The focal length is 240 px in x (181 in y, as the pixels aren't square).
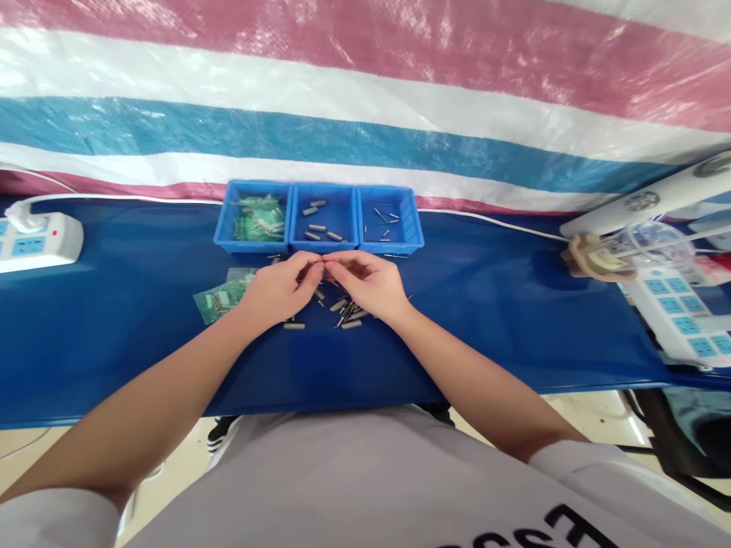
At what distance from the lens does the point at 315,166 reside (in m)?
0.354

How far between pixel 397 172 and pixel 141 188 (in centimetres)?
39.5

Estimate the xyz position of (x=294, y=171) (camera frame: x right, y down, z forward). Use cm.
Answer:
(-10.7, -20.8, 35.5)

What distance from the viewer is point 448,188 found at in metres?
0.425

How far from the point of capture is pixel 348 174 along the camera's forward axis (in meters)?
0.382

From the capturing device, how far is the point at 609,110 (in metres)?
0.289

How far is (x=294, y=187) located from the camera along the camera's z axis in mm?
361

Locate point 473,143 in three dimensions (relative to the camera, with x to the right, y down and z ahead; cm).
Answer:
(14.3, -23.3, 33.3)

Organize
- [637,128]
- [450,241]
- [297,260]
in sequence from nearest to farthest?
[297,260]
[637,128]
[450,241]

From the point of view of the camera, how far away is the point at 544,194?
1.417 feet

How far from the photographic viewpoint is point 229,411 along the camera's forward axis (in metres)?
0.307

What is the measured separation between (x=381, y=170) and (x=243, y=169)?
0.207m

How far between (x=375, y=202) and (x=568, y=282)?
0.439 m

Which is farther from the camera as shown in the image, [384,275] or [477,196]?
[477,196]

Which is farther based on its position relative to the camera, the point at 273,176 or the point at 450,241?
the point at 450,241

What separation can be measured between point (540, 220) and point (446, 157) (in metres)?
0.287

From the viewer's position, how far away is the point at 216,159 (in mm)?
314

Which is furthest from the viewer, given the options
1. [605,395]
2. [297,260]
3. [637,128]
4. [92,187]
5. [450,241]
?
[605,395]

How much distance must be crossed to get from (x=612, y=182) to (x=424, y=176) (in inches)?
12.02

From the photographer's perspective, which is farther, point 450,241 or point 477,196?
point 450,241

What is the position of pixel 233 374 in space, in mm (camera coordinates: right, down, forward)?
(-173, 174, 307)

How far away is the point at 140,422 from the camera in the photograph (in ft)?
0.669

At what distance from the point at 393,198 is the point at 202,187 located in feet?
1.038
